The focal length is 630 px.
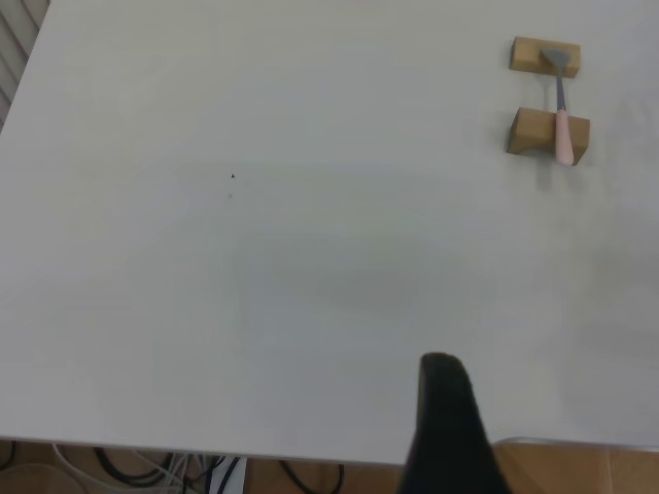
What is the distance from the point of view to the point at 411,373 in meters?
0.478

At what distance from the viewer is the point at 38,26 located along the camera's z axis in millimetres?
664

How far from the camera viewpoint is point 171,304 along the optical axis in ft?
1.657

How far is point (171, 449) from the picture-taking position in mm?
456

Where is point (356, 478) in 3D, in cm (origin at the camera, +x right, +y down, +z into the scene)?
(4.5, 49.3, 139.5)

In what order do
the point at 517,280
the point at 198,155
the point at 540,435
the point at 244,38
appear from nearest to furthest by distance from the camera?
the point at 540,435
the point at 517,280
the point at 198,155
the point at 244,38

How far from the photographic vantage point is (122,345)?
1.605ft

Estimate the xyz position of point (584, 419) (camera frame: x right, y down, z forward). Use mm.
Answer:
(180, 120, 462)

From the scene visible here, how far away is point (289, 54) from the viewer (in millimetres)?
630

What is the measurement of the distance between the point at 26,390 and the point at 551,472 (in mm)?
1179

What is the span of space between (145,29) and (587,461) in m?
1.237

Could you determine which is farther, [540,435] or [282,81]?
[282,81]

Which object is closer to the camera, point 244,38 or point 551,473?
point 244,38

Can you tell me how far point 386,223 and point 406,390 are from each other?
14.5 centimetres

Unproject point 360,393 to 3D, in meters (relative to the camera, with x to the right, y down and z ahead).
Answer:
(0.018, 0.104, 0.471)

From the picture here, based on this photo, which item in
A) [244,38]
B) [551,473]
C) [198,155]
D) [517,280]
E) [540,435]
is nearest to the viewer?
[540,435]

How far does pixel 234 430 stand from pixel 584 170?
37.2 centimetres

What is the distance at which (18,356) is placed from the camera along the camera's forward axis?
1.593ft

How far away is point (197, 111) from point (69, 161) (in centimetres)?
12.2

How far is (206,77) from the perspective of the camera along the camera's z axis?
616mm

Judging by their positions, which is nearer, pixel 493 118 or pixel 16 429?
pixel 16 429

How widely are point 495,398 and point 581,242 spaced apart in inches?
6.21

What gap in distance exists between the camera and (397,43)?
63.6 centimetres
